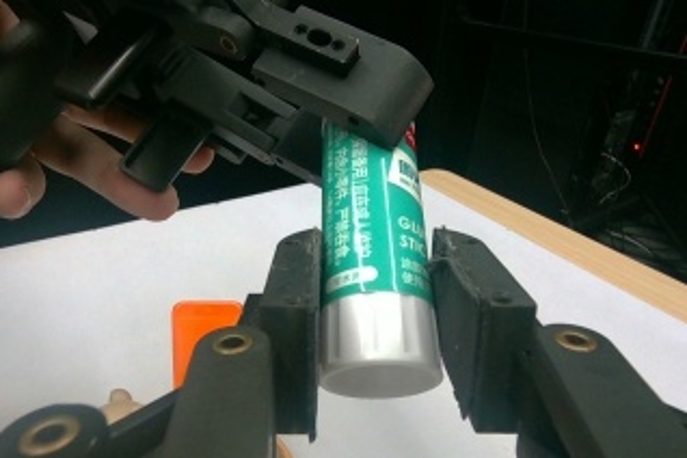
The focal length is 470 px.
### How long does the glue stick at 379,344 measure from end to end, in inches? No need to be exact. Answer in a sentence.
The span of the glue stick at 379,344 along its longest direction is 2 inches.

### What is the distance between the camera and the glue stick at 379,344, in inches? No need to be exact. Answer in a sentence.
The distance between the lens and the glue stick at 379,344 is 3 inches.

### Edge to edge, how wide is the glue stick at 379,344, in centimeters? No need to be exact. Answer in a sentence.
The glue stick at 379,344 measures 2 centimeters across.

